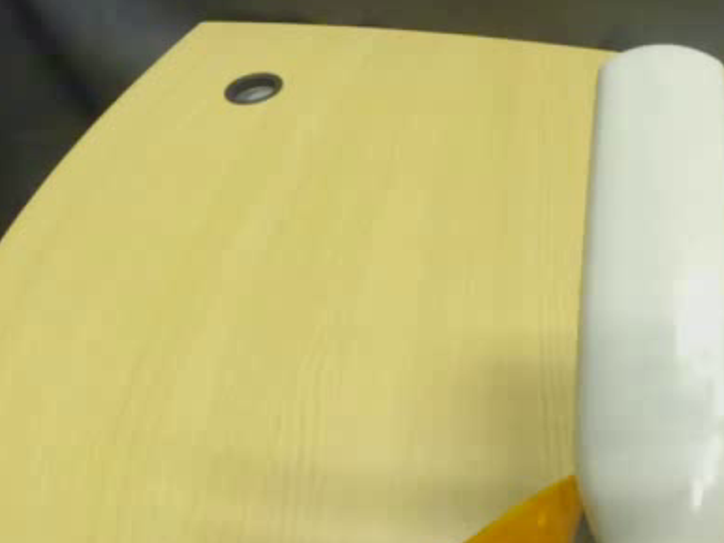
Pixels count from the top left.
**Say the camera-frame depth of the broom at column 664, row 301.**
Depth: 109 mm.

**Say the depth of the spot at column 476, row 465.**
Depth: 310 mm.

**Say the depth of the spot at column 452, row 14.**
Depth: 647 mm.

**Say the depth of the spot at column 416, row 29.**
Depth: 672 mm.

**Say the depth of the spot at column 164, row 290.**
Depth: 415 mm.

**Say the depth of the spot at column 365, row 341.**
Depth: 373 mm.

